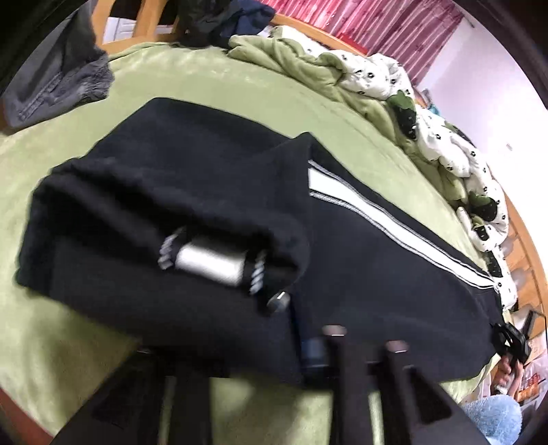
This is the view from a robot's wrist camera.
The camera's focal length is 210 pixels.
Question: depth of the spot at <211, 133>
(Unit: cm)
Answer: The camera is 18 centimeters from the spot at <211, 133>.

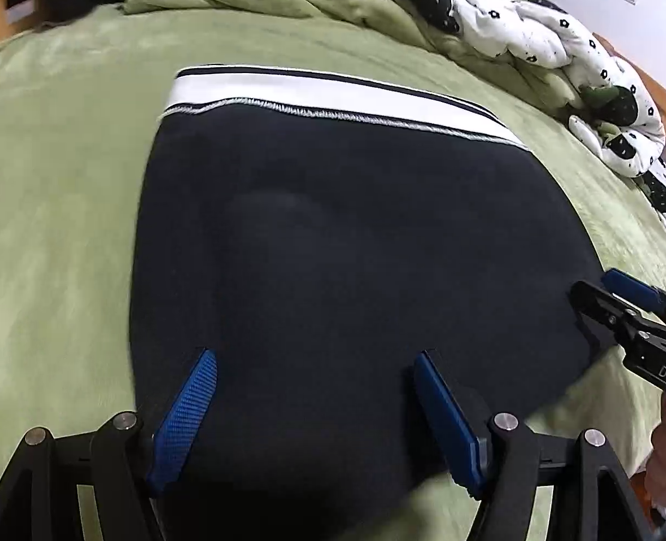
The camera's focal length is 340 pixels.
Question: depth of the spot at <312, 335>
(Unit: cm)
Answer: The camera is 13 centimeters from the spot at <312, 335>.

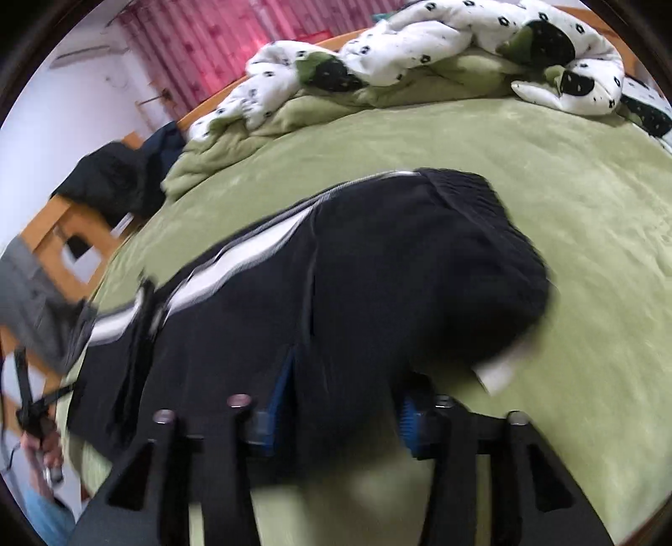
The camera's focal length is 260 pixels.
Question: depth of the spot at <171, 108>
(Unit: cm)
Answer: The camera is 167 centimeters from the spot at <171, 108>.

